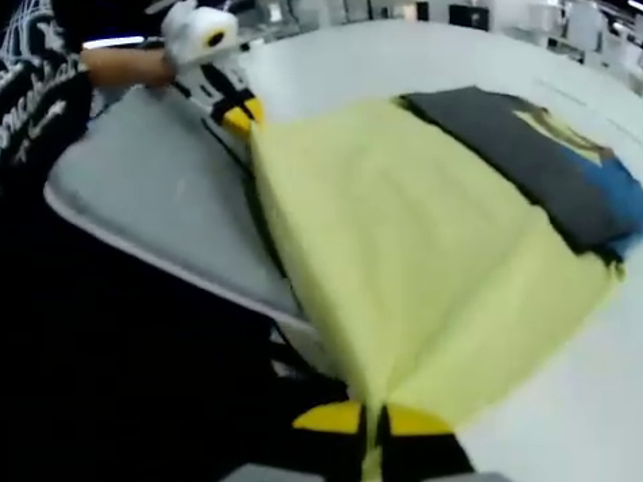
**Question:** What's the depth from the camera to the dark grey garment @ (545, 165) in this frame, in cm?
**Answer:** 21 cm

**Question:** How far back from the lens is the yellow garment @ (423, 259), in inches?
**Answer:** 7 in

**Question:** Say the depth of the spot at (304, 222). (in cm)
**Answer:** 19 cm

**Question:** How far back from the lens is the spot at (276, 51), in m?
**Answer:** 0.97 m

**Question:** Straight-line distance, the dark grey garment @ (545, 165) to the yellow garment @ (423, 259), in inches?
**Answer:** 7 in

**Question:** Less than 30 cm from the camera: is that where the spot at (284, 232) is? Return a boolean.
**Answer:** true

